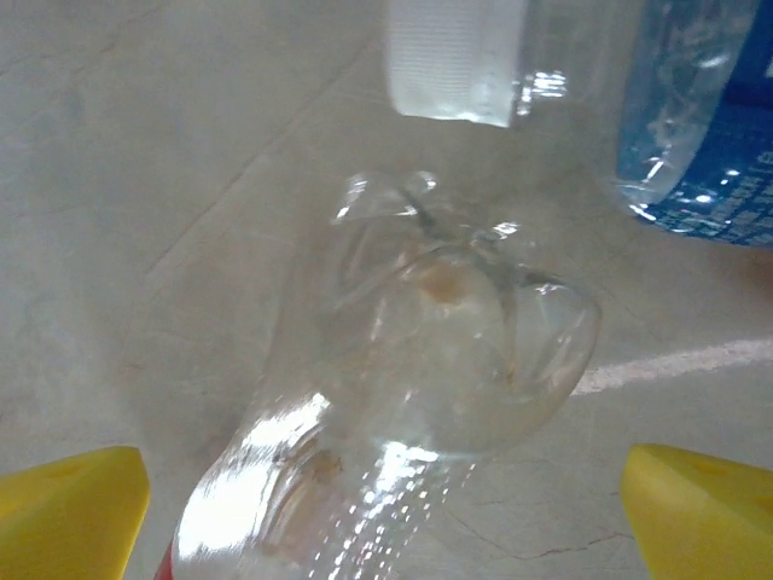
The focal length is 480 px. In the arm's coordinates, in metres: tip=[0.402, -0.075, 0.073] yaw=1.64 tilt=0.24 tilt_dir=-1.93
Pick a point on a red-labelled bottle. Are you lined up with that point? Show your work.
Red-labelled bottle: pixel (446, 363)
Where the gripper would land: (417, 360)
Offset right in the picture ≈ 0.008 m
Offset up in the picture ≈ 0.000 m
Picture right, in the arm's axes = (cos(yaw), sin(yaw)) = (cos(1.64), sin(1.64)) = (-0.069, 0.998)
Picture up, in the arm's axes = (-sin(yaw), cos(yaw)) = (-0.998, -0.069)
Move = offset right × picture right + offset up × picture up = 0.008 × (-0.069, 0.998) + 0.000 × (-0.998, -0.069) = (-0.001, 0.008) m
Goal = tip + move = (0.402, -0.075) + (-0.001, 0.008) = (0.401, -0.067) m
Distance to move = √((-0.001)² + 0.008²) = 0.008 m
Lined up (within 0.02 m)? 0.008 < 0.02, so yes
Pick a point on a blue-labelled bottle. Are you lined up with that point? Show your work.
Blue-labelled bottle: pixel (707, 133)
Where the gripper would land: (417, 360)
Offset right in the picture ≈ 0.041 m
Offset up in the picture ≈ 0.063 m
Picture right, in the arm's axes = (cos(yaw), sin(yaw)) = (cos(1.64), sin(1.64)) = (-0.069, 0.998)
Picture up, in the arm's axes = (-sin(yaw), cos(yaw)) = (-0.998, -0.069)
Move = offset right × picture right + offset up × picture up = 0.041 × (-0.069, 0.998) + 0.063 × (-0.998, -0.069) = (-0.066, 0.037) m
Goal = tip + move = (0.402, -0.075) + (-0.066, 0.037) = (0.336, -0.038) m
Distance to move = √((-0.066)² + 0.037²) = 0.076 m
Lined up (within 0.02 m)? 0.076 ≥ 0.02, so no
